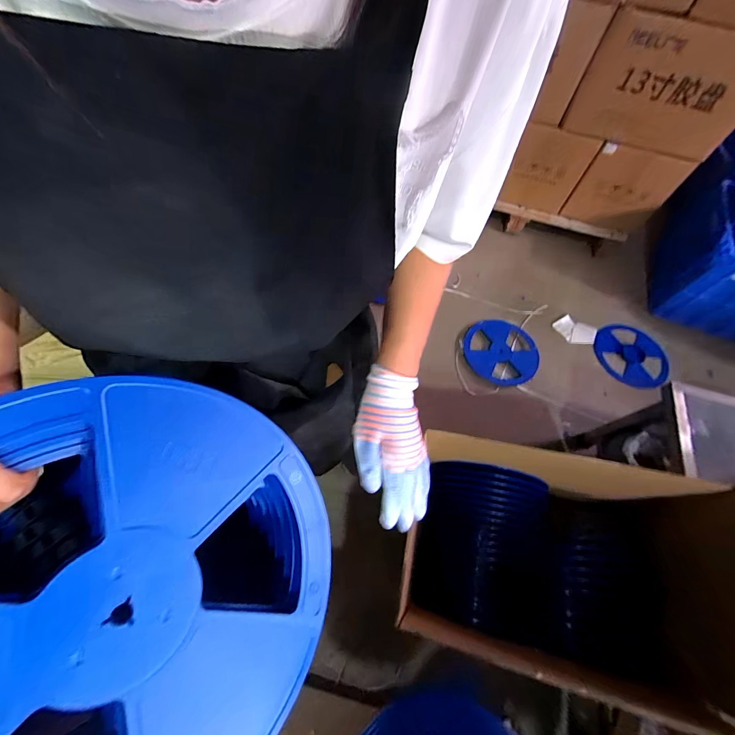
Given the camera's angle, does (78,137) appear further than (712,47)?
No

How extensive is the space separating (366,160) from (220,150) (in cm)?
7.6

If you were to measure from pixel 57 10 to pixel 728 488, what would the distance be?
995mm

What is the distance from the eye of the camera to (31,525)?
11.01 inches

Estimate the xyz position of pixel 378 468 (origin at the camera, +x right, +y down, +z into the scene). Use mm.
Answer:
(12, 110, 362)

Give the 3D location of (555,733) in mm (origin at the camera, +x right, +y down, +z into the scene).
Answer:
(506, 988, 893)

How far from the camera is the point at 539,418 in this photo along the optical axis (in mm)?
1278

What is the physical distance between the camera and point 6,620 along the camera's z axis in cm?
19.7

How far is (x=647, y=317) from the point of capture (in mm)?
1748

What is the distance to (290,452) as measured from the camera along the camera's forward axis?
321 mm

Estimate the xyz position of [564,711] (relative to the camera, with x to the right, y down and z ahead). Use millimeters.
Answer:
(539, 941, 906)

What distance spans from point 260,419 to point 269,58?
0.839 ft

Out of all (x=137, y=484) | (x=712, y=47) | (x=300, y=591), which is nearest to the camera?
(x=137, y=484)

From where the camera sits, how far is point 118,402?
0.25 m

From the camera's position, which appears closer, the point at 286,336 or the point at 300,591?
the point at 286,336

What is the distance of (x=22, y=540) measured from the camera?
275mm

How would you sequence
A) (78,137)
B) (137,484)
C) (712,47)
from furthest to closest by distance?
1. (712,47)
2. (137,484)
3. (78,137)

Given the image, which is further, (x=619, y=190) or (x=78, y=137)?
(x=619, y=190)

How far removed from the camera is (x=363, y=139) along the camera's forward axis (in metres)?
0.18

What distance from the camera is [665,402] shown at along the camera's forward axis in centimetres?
96.0

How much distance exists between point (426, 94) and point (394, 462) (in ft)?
1.00

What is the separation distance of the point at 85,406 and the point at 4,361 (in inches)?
3.65

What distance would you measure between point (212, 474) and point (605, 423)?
54.25 inches
